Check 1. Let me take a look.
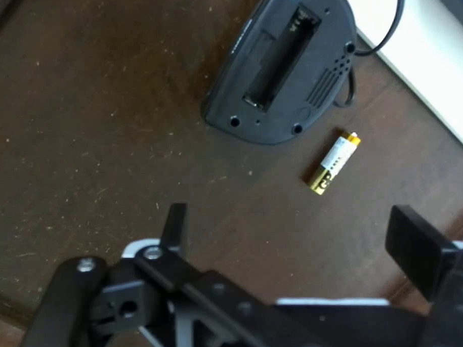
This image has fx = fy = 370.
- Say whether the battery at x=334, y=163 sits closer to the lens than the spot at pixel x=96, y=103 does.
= no
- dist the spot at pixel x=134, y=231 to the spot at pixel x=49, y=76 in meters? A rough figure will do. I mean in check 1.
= 0.12
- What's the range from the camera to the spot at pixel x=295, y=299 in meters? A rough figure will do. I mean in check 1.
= 0.32
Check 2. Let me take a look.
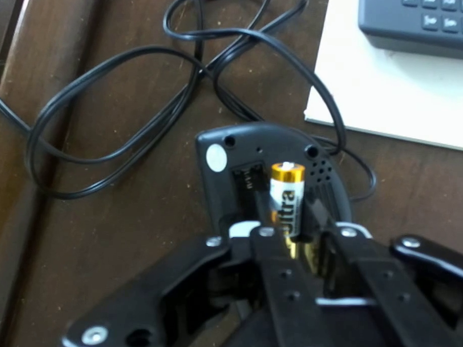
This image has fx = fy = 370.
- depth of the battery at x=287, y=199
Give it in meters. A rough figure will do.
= 0.15
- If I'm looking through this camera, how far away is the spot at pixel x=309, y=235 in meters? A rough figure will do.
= 0.14
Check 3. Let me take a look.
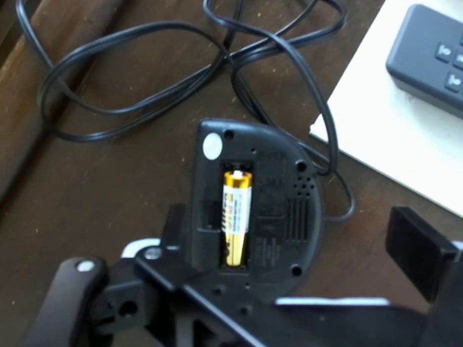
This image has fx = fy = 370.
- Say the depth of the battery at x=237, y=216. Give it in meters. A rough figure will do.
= 0.19
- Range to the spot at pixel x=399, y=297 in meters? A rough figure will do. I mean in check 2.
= 0.09
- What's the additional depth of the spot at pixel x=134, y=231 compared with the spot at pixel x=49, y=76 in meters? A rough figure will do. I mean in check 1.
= 0.05
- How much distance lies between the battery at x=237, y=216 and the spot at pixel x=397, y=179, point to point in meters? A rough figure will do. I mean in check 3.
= 0.10
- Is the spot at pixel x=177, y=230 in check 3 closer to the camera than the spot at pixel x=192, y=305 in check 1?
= no
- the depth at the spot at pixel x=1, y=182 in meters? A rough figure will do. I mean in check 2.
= 0.20
